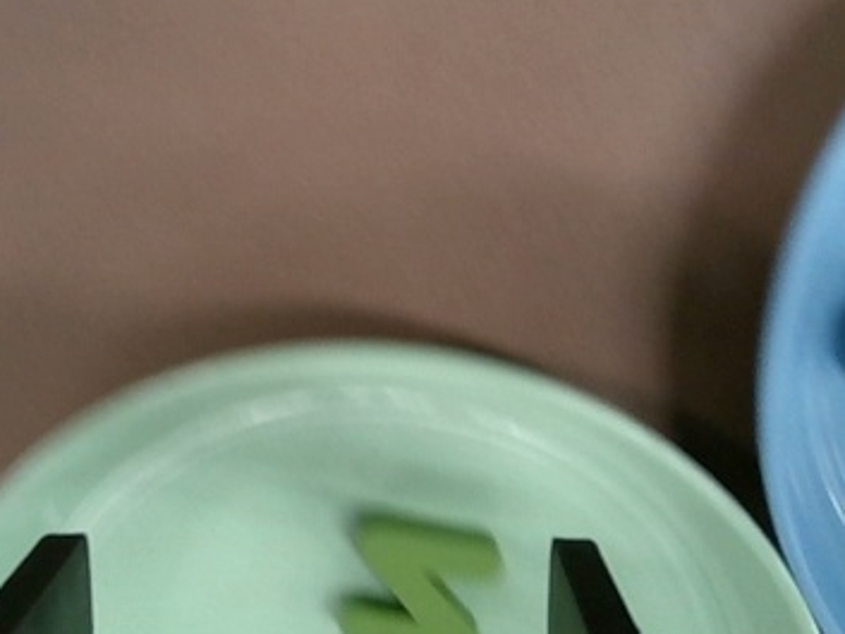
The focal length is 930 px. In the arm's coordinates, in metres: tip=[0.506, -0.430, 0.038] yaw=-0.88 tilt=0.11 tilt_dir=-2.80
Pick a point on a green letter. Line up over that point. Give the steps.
Green letter: at (420, 582)
Going straight down, the gripper lands at: (336, 497)
Offset right in the picture: about 0.018 m
Offset up in the picture: about -0.017 m
Picture right, in the arm's axes = (cos(yaw), sin(yaw)) = (cos(-0.88), sin(-0.88)) = (0.637, -0.771)
Picture up, in the arm's axes = (-sin(yaw), cos(yaw)) = (0.771, 0.637)
Move = offset right * picture right + offset up * picture up = 0.018 * (0.637, -0.771) + (-0.017) * (0.771, 0.637) = (-0.002, -0.025) m
Goal = tip + move = (0.506, -0.430) + (-0.002, -0.025) = (0.504, -0.455) m
Distance to move = sqrt((-0.002)^2 + (-0.025)^2) = 0.025 m
Lined up already (within 0.02 m)? 0.025 >= 0.02, so no
